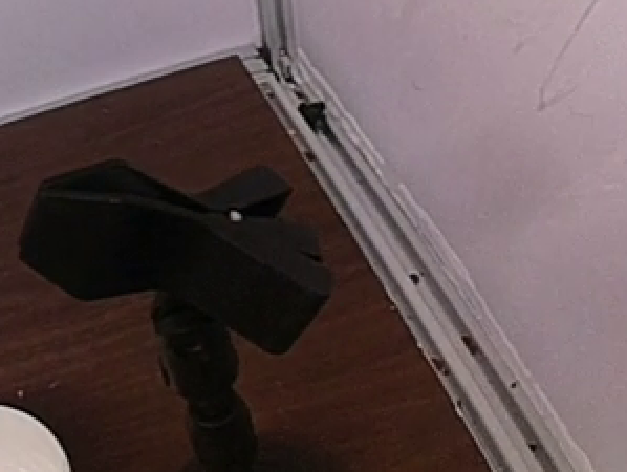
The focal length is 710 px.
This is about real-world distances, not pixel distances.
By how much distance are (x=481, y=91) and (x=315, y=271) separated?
0.872ft

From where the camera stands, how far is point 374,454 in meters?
0.393

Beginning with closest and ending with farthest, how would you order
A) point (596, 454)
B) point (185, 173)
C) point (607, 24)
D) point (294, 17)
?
point (607, 24)
point (596, 454)
point (185, 173)
point (294, 17)

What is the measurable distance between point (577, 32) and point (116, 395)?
0.333 metres

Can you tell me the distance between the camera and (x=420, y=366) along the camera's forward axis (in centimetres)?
43.4

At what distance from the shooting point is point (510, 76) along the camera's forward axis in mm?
381

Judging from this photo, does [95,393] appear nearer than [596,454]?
No

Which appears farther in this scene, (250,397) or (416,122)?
(416,122)

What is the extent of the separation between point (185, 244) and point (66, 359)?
30.6 cm

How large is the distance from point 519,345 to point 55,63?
0.492m

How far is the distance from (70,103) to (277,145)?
219mm

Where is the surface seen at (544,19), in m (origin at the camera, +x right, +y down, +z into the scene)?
(0.119, -0.104, 0.335)

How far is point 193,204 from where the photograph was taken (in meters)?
0.178

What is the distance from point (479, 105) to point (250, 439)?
0.833 ft

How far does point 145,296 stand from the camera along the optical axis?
1.577 feet

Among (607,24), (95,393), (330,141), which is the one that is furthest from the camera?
(330,141)

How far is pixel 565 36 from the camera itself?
12.78 inches

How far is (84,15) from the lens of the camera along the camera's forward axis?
2.057 feet

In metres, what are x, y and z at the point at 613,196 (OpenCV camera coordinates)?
(0.148, -0.016, 0.329)

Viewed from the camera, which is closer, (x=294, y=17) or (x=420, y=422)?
(x=420, y=422)

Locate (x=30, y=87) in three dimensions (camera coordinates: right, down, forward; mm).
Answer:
(-277, -146, 650)

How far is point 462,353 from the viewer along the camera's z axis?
1.501ft

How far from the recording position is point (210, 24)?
0.686m
